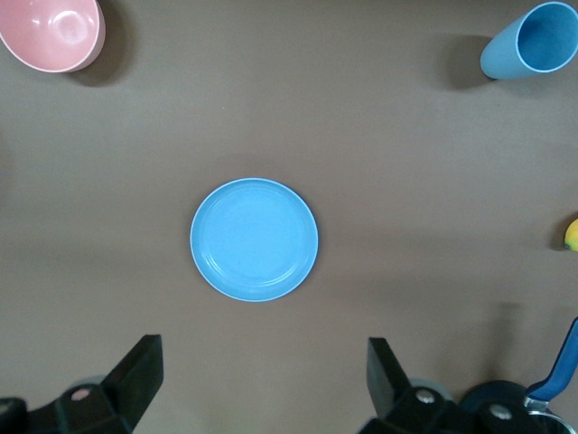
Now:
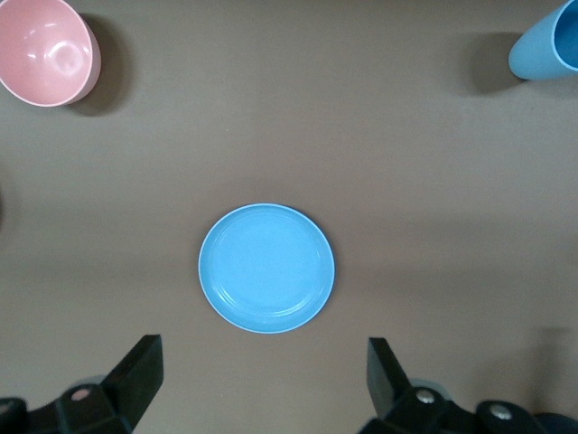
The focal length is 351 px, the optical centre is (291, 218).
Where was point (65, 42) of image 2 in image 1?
[70, 12]
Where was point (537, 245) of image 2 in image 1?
[498, 228]
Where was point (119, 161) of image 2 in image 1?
[117, 131]
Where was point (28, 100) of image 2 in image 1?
[30, 64]
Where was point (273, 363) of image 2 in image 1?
[256, 331]
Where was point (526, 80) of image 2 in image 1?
[495, 80]
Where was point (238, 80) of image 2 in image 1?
[237, 61]
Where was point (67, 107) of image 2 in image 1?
[68, 75]
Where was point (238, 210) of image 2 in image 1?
[231, 183]
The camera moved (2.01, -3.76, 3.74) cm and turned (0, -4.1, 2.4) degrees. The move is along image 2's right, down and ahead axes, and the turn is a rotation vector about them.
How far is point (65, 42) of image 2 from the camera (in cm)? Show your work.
Match in image 1: (70, 12)
Lens distortion: small
Without the rotation = (70, 12) rotated by (0, 4.1, -2.4) degrees = (96, 29)
Shift in x = 96 − 65 = 31 px
Pixels from centre = 96 − 291 = -195 px
Depth = (focal length × move right − pixels from centre × move ahead) / shift = (351 × 2.01 − (-195) × 3.74) / 31 = (705.51 − (-729.3)) / 31 = 1434.81 / 31 = 46.3 cm
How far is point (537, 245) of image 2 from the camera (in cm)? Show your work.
Match in image 1: (498, 228)
Lens distortion: small
Without the rotation = (498, 228) rotated by (0, 4.1, -2.4) degrees = (534, 219)
Shift in y = 219 − 245 = -26 px
Pixels from centre = 219 − 218 = 1 px
Depth = (focal length × move down − pixels from centre × move ahead) / shift = (351 × (-3.76) − 1 × 3.74) / (-26) = (-1319.76 − 3.74) / (-26) = -1323.5 / (-26) = 50.9 cm
